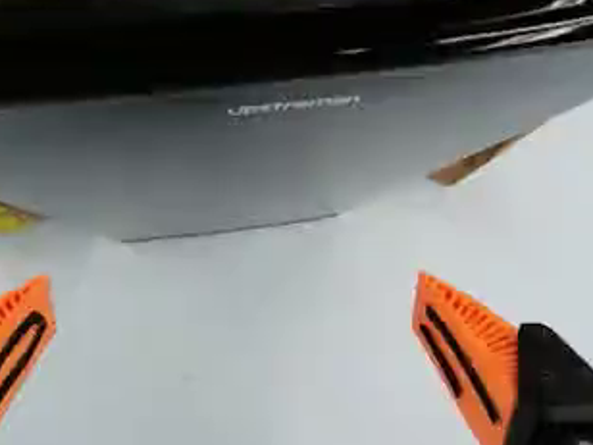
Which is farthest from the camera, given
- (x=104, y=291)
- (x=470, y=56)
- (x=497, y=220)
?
(x=497, y=220)

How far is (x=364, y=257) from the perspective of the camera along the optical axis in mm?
1006

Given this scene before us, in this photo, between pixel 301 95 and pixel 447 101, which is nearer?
pixel 301 95

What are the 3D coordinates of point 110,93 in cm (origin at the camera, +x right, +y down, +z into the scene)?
(-8.1, -5.6, 19.1)

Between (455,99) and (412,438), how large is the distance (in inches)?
34.30

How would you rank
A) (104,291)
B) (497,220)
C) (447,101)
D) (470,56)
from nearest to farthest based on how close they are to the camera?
1. (470,56)
2. (447,101)
3. (104,291)
4. (497,220)

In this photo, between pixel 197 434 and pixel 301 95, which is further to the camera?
pixel 197 434

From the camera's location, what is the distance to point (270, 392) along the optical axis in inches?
36.87

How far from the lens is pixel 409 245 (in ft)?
3.374

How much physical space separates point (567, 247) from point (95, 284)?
1.004 meters

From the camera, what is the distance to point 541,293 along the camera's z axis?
107.3cm

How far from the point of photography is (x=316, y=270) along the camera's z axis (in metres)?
0.981

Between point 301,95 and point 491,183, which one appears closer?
point 301,95

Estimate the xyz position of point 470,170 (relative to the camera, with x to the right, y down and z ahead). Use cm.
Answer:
(35.0, -10.6, 99.8)

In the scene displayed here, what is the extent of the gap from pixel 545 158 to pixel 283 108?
1.029 meters

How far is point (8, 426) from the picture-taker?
32.78 inches

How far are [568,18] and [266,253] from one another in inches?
30.76

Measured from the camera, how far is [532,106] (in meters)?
0.336

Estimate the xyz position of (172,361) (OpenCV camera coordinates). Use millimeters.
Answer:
(-245, 275, 904)

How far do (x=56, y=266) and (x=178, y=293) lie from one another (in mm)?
251

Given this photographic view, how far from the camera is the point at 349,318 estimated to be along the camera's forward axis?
984 mm

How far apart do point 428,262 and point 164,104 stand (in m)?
0.901

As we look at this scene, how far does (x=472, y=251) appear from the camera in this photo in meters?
1.055
